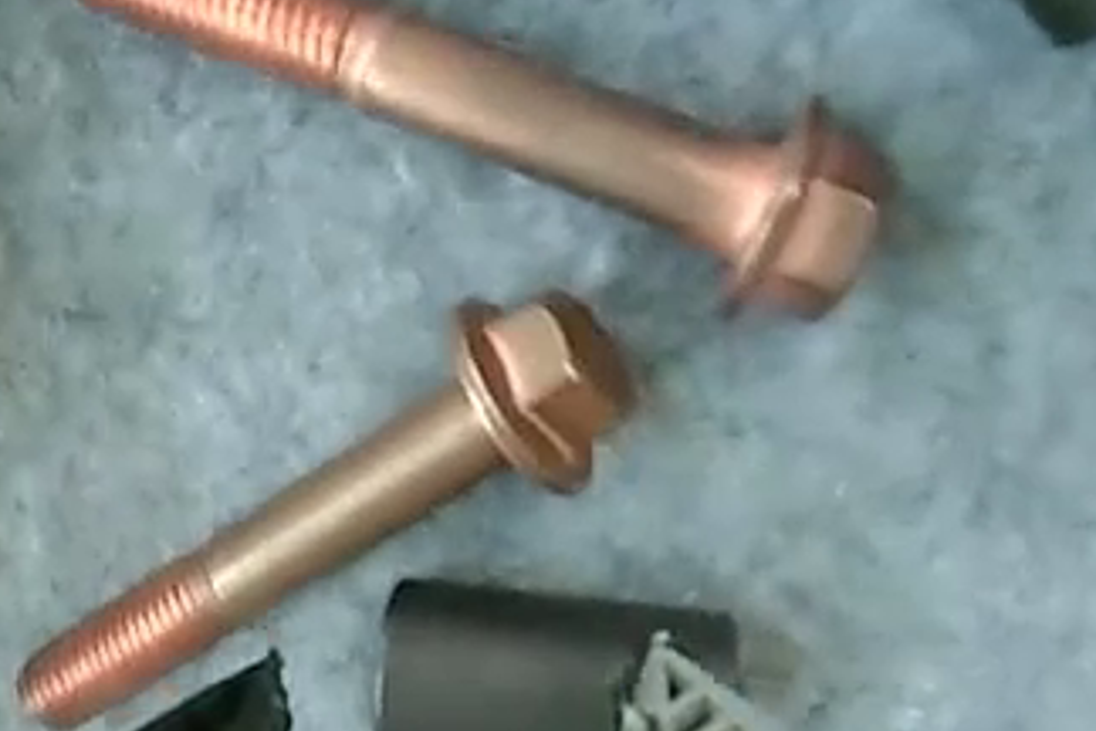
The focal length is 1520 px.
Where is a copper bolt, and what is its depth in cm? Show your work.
Location: (786, 211)
Opposite edges: (131, 22), (875, 228)
Span in pixels = √((875 − 131)² + (228 − 22)²) = 772 px
Real span ≈ 6.9 cm
Depth = focal length × real span ÷ span in pixels = 1520 × 6.9 ÷ 772 = 13.6 cm
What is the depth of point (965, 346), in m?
0.142
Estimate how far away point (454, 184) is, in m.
0.145
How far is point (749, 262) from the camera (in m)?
0.129
